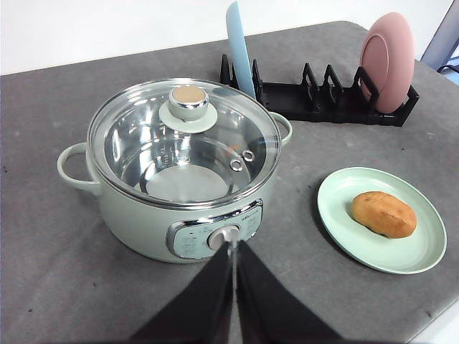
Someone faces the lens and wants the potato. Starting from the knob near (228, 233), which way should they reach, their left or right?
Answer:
left
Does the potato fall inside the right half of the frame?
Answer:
yes
